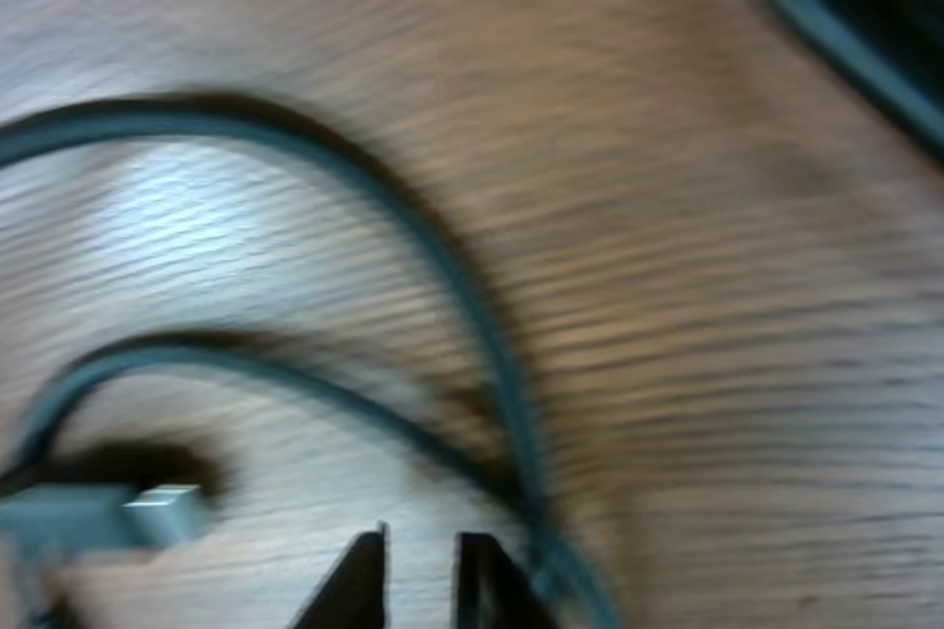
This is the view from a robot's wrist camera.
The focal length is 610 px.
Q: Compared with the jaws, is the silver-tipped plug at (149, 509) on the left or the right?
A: Pretty sure it's left.
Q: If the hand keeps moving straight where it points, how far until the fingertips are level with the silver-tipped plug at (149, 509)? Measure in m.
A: About 0.013 metres, forward only.
